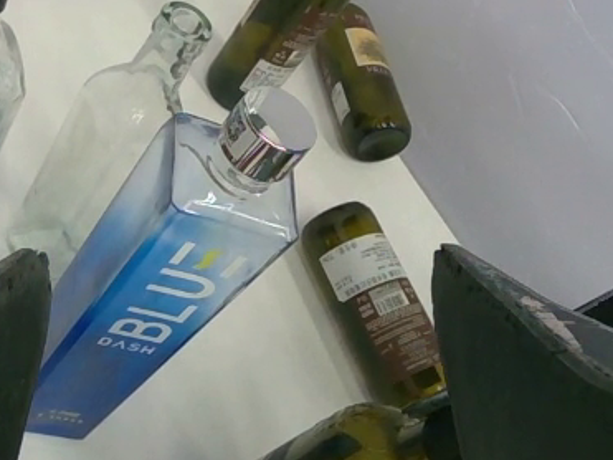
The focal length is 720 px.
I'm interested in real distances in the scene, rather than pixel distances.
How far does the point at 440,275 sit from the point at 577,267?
0.748 metres

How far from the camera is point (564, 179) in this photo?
82.1cm

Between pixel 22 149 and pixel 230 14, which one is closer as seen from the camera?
pixel 22 149

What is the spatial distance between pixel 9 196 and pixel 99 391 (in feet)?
0.694

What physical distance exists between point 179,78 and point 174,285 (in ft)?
0.418

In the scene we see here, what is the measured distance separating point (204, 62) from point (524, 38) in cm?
35.9

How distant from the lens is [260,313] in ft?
2.055

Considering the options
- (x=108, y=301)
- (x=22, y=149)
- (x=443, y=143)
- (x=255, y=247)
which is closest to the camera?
(x=255, y=247)

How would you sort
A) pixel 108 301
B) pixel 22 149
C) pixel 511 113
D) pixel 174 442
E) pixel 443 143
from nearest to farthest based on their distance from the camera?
pixel 108 301 → pixel 174 442 → pixel 22 149 → pixel 511 113 → pixel 443 143

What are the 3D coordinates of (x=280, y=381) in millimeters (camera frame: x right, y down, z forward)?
(-24, 124, 603)

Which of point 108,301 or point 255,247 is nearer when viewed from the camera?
point 255,247

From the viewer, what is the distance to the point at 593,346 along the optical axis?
9.6 centimetres

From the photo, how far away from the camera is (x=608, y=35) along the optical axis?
74.9 centimetres

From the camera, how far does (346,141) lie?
0.802 metres

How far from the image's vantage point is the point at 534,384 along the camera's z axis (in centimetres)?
10.0

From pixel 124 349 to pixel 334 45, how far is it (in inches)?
21.71

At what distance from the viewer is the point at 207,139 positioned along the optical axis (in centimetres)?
30.1

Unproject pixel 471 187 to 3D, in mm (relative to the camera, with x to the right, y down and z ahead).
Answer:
(201, -53, 897)

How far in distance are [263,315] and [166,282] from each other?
0.314m

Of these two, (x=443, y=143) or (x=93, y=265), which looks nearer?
(x=93, y=265)

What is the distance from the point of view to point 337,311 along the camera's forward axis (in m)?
0.645

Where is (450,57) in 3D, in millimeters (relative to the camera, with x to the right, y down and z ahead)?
(172, -210, 868)

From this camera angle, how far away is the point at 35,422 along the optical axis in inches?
17.81
